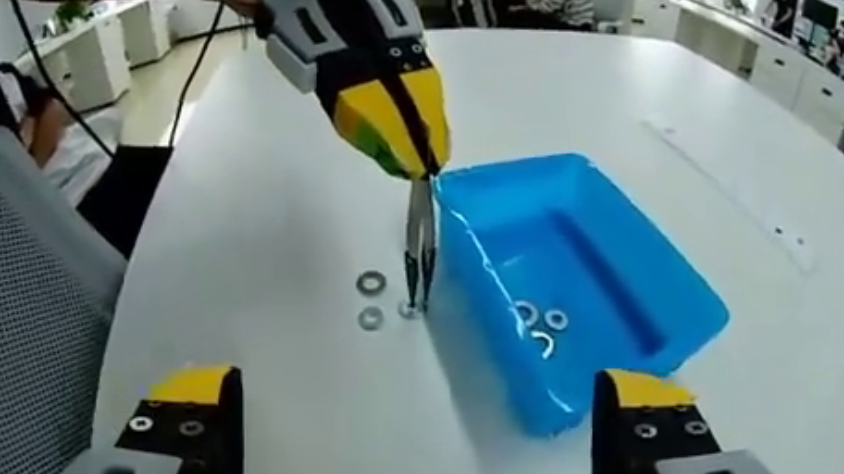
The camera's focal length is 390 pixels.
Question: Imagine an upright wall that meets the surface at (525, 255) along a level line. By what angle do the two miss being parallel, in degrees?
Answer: 89

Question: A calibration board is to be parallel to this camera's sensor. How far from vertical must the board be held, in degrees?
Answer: 44

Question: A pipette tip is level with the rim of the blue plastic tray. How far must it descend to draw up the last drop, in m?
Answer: 0.050

